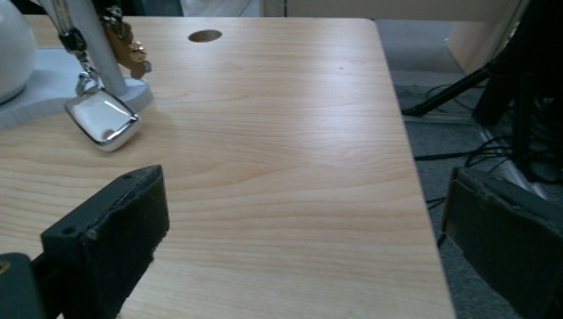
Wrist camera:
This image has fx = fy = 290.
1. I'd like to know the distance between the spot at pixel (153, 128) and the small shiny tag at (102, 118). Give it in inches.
1.6
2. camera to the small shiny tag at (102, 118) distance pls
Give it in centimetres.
24.1
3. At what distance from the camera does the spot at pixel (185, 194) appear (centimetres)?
20.3
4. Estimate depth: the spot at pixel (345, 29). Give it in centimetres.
42.3
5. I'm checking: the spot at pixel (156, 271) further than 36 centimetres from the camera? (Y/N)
N
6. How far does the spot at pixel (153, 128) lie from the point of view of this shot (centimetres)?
26.2
